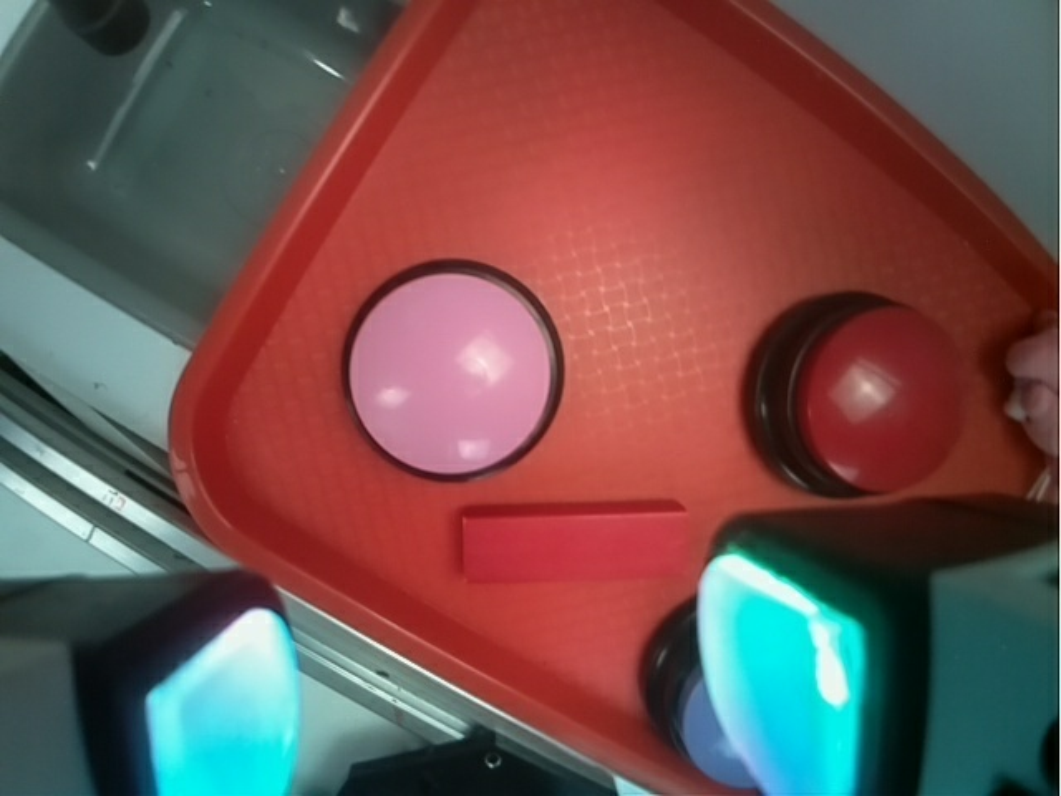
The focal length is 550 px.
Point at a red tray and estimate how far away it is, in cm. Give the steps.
Pixel: (675, 166)
Endpoints: (451, 678), (834, 55)
Span in pixels = sqrt((834 - 451)^2 + (678 - 55)^2) = 731 px
Physical span: about 30.3 cm
Depth = focal length * physical span / span in pixels = 550 * 30.3 / 731 = 22.8 cm
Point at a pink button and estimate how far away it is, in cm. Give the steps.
Pixel: (455, 373)
Endpoints: (348, 370), (561, 370)
Span in pixels = 561 - 348 = 213 px
Physical span: about 7.4 cm
Depth = focal length * physical span / span in pixels = 550 * 7.4 / 213 = 19.1 cm
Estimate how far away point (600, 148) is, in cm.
21.8
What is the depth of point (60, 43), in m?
0.231
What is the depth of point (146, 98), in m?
0.264
